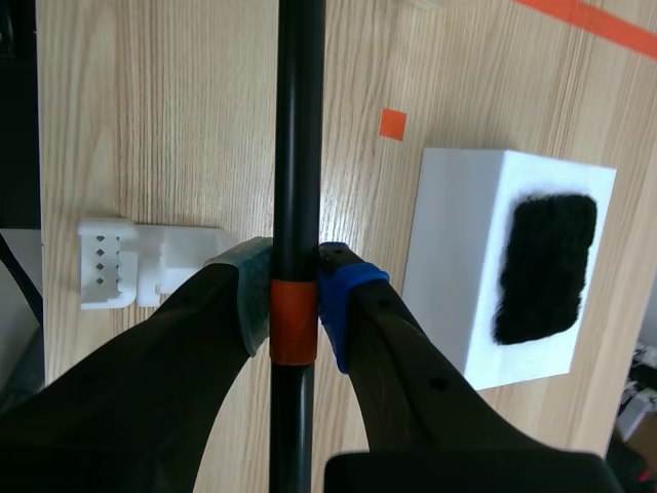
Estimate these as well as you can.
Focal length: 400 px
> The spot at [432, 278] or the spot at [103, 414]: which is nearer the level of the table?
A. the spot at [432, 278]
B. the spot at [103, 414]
A.
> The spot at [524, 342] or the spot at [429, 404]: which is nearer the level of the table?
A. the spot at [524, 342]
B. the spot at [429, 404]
A.
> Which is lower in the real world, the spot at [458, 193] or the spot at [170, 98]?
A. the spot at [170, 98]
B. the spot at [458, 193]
A.
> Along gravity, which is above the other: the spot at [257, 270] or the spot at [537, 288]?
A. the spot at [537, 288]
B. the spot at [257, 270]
B.
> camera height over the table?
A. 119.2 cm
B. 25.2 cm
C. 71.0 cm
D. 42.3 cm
B.
